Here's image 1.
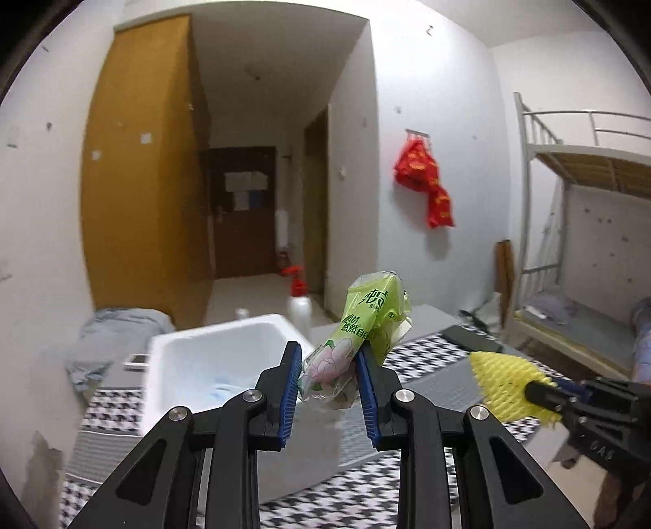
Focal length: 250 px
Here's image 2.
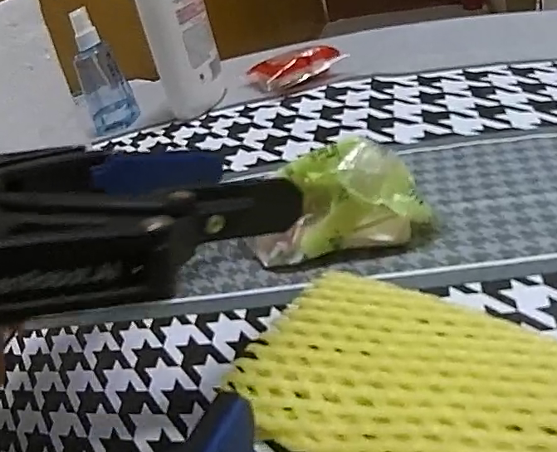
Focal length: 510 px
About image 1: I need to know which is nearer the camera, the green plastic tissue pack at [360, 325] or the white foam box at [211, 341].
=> the green plastic tissue pack
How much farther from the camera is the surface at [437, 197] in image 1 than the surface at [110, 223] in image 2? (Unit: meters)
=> 1.35 meters
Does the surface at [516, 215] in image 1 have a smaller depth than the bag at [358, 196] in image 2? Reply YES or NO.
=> NO
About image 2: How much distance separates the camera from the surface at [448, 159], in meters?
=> 0.26 meters
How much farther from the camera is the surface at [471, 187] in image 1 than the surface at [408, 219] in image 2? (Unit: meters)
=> 1.46 meters
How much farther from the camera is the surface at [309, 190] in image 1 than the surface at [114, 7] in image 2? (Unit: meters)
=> 1.35 meters
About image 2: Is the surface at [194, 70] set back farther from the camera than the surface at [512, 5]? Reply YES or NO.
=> NO
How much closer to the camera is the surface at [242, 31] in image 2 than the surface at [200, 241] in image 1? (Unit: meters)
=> 0.51 meters
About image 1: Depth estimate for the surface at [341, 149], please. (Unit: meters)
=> 1.80 meters
